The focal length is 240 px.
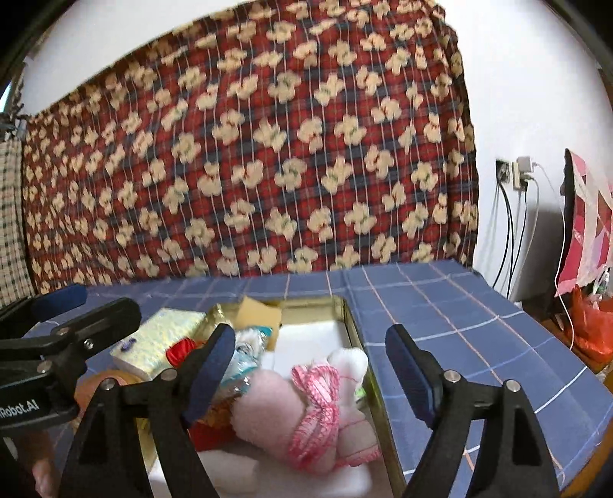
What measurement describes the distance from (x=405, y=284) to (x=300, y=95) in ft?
1.552

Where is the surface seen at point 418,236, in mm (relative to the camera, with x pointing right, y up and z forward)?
(277, 69, 551)

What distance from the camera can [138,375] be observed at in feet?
0.628

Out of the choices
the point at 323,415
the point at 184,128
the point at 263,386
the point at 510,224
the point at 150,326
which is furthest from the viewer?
the point at 510,224

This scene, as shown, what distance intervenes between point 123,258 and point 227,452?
0.634 m

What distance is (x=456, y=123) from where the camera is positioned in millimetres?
422

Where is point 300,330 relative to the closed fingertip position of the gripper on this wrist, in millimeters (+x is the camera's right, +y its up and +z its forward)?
(-14, -59, 199)

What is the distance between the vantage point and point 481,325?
28.8 centimetres

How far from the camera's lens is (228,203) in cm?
50.0

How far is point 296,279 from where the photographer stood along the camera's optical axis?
53.7 cm

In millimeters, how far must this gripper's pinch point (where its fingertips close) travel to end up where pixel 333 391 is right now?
61

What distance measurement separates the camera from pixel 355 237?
553 millimetres

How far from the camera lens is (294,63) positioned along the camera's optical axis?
1.238 ft

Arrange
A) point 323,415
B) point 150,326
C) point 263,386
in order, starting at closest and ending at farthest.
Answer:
point 323,415 < point 263,386 < point 150,326

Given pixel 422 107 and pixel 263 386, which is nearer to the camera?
pixel 263 386

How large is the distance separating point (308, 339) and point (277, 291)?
19.3 cm

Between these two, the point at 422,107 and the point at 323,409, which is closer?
the point at 323,409

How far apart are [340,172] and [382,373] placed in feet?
1.375

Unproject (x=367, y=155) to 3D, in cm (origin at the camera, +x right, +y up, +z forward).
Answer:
(13.2, 24.6, 48.4)

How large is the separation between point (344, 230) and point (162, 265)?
481 millimetres

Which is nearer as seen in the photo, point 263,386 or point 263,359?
point 263,386

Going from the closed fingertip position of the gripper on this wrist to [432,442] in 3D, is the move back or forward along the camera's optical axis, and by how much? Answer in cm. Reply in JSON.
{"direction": "back", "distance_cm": 8.6}

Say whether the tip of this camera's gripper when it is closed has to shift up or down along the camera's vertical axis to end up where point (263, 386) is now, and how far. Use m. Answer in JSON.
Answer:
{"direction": "down", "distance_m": 0.060}

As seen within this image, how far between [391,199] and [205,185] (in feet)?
1.411

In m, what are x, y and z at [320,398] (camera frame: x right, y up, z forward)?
(0.008, -0.097, 0.151)

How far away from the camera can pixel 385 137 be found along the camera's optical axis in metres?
0.466

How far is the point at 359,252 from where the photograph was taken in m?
0.566
